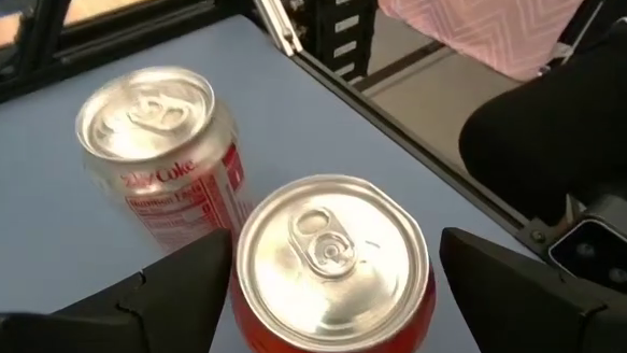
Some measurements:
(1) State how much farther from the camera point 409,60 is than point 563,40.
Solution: 0.31 m
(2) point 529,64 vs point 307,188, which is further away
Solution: Point 529,64
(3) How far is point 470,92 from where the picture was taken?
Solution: 1.71 m
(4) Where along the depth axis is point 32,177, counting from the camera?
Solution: 0.29 m
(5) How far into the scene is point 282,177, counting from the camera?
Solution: 0.29 m
